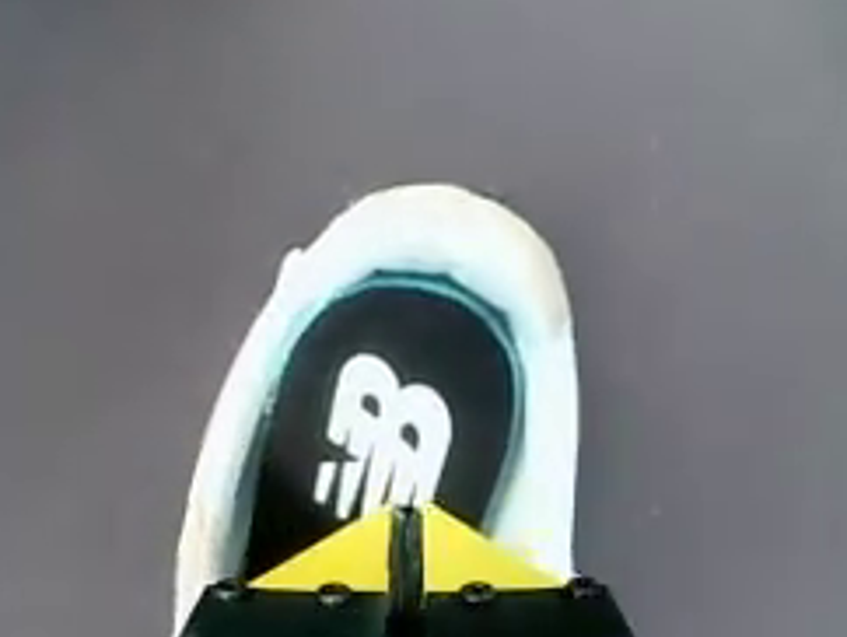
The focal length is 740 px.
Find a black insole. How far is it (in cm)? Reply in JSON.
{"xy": [414, 369], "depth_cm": 16.1}
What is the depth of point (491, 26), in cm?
29.2
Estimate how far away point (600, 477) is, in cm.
24.7
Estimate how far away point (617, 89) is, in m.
0.29
